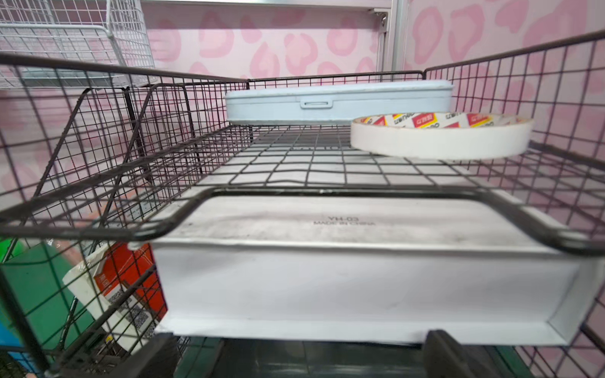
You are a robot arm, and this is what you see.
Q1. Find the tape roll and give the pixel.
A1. (440,143)

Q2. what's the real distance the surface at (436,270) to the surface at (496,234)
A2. Approx. 0.03 metres.

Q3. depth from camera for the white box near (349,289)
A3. Approx. 0.10 metres.

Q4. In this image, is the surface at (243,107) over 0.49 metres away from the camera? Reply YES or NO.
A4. NO.

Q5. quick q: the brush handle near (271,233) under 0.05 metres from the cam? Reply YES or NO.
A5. Brush handle not found.

